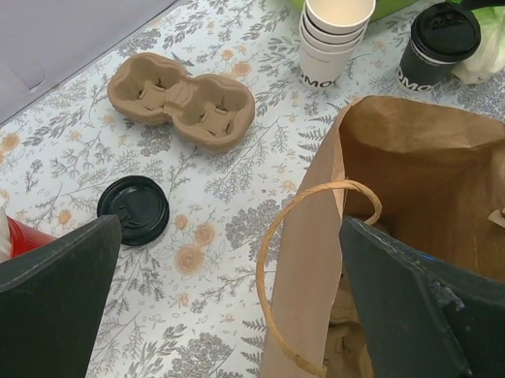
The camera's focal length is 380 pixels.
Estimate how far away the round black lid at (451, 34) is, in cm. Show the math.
Actual size: about 8.5 cm
Edge pixels: (418, 16), (476, 48)
Size in pixels = sqrt((476 - 418)^2 + (48 - 16)^2) = 66 px
Distance = focal length * actual size / size in pixels = 380 * 8.5 / 66 = 48.9 cm
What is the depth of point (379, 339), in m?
0.112
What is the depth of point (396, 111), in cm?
26.9
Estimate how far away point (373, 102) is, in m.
0.263
